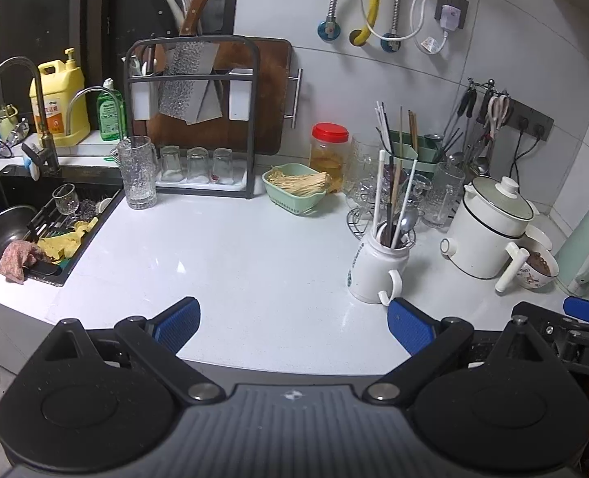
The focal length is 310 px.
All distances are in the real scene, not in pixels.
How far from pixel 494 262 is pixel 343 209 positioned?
0.386m

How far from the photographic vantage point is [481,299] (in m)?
0.557

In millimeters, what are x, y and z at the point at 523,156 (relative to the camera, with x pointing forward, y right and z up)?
(783, 764, 268)

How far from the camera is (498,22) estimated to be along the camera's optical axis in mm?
532

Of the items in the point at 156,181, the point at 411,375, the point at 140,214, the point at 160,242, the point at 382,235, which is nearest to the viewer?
the point at 411,375

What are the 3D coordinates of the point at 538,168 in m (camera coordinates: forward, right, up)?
(0.805, 0.860, 0.241)

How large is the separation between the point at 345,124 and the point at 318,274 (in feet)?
1.436

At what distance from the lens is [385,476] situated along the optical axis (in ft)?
0.121

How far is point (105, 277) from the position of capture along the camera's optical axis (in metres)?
0.487

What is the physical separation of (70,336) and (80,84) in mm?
1047

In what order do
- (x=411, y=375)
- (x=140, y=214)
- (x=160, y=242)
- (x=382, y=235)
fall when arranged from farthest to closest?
(x=140, y=214), (x=160, y=242), (x=382, y=235), (x=411, y=375)

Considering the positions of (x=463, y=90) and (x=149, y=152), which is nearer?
(x=149, y=152)

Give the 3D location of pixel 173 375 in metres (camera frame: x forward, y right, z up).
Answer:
(0.066, -0.030, -0.034)

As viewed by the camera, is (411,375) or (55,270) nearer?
(411,375)

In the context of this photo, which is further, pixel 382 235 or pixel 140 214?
pixel 140 214

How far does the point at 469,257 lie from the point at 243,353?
1.641 ft

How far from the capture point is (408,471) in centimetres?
3.7

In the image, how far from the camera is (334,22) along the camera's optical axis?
579mm

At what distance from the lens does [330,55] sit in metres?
0.656

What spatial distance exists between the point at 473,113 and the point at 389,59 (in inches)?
10.74

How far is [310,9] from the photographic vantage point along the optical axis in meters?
0.580

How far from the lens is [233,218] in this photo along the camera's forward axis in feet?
2.193

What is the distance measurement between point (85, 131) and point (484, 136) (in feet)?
4.029
